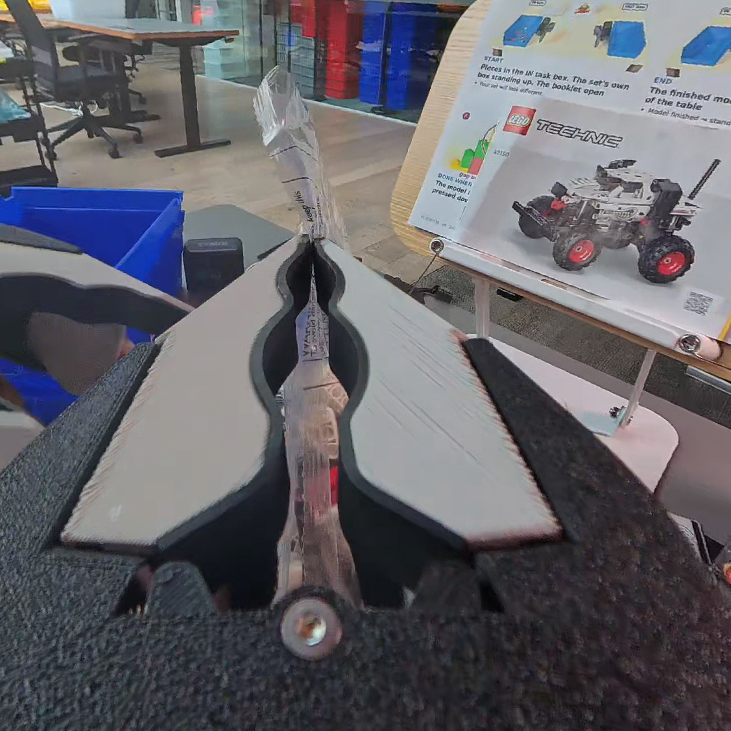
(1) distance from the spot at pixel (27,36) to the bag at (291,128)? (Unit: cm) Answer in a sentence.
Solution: Taking depth into account, the spot at pixel (27,36) and the bag at (291,128) are 379.2 centimeters apart.
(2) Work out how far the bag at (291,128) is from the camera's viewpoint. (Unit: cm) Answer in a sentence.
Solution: The range from the camera to the bag at (291,128) is 13.3 centimeters.
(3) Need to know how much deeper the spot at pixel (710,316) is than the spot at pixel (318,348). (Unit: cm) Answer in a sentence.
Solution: The depth of the spot at pixel (710,316) minus the depth of the spot at pixel (318,348) comes out to 20.2 centimeters.
